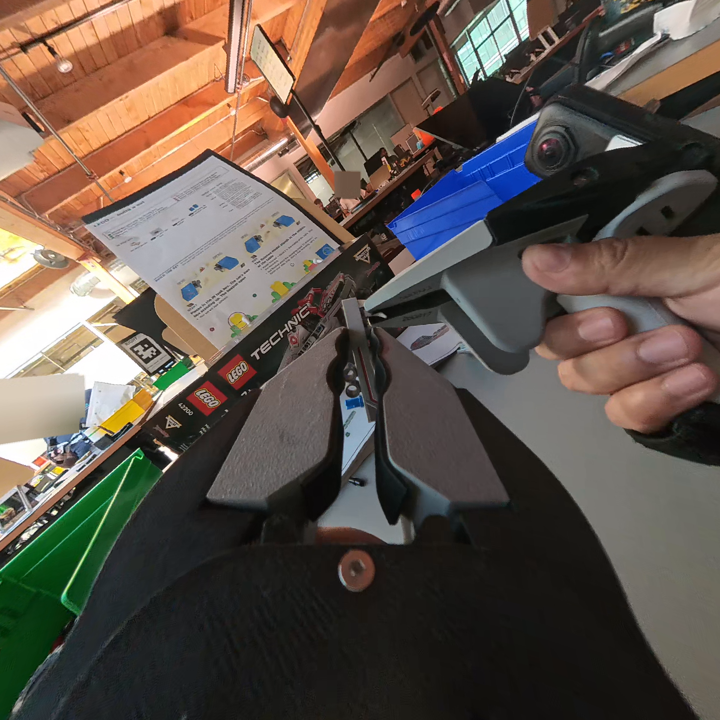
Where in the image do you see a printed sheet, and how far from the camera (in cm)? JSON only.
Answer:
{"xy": [218, 237], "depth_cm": 52.7}

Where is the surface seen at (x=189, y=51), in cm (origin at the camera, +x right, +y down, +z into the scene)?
(-199.8, -361.9, 354.9)

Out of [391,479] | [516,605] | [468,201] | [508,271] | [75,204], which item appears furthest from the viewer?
[75,204]

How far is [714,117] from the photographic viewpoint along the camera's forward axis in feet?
1.168

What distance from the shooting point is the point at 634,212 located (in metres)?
0.125

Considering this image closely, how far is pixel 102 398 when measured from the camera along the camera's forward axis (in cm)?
171.8

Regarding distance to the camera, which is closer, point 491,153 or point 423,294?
point 423,294

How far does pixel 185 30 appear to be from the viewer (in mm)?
3511

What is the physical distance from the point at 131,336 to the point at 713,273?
2.724 m

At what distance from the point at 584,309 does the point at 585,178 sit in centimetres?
5.3

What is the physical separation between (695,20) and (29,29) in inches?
174.76

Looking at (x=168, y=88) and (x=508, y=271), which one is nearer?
(x=508, y=271)

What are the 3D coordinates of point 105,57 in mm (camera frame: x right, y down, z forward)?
(-2665, -3171, 3164)

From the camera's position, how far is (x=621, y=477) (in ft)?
0.498

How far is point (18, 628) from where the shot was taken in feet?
1.149

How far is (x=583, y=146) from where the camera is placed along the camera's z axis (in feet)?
0.556

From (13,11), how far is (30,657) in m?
3.932

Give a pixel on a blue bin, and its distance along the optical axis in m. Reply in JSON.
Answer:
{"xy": [459, 206], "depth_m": 0.456}

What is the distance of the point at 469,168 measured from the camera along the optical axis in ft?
2.084

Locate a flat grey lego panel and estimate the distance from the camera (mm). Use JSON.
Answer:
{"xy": [360, 362], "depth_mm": 141}
